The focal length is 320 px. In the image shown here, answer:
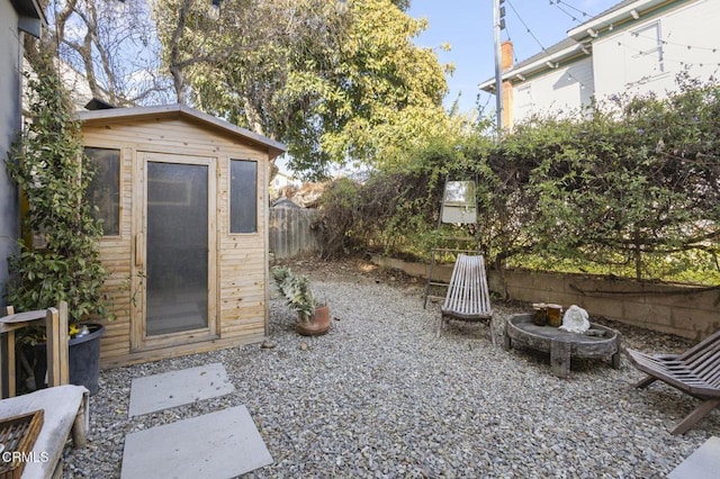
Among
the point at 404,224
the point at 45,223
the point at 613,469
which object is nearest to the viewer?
the point at 613,469

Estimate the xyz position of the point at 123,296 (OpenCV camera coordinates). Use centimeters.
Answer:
(-216, 52, 294)

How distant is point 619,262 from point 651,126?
4.90ft

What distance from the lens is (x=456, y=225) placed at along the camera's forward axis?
4938 millimetres

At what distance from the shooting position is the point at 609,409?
2266 millimetres

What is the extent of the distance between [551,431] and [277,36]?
9.29 metres

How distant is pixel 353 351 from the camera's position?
330cm

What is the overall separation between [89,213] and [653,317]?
585 centimetres

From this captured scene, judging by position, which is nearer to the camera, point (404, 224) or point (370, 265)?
point (404, 224)

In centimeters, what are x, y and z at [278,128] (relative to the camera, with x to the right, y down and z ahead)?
(-252, -343, 996)

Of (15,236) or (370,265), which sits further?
(370,265)

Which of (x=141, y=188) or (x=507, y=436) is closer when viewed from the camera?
(x=507, y=436)

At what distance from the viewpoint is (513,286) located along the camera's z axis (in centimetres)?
498

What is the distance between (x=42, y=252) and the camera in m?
2.53

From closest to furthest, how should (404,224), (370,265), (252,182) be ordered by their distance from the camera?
1. (252,182)
2. (404,224)
3. (370,265)

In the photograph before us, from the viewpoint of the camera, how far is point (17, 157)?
2.34m

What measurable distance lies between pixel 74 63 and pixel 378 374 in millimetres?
7932

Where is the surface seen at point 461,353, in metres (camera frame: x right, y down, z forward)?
(1.03, 1.16, 3.26)

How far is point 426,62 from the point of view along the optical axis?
888cm

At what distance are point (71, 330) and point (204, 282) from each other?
3.51ft

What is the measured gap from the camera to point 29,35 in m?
3.00

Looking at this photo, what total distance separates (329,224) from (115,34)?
5840 millimetres

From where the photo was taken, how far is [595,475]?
5.50ft
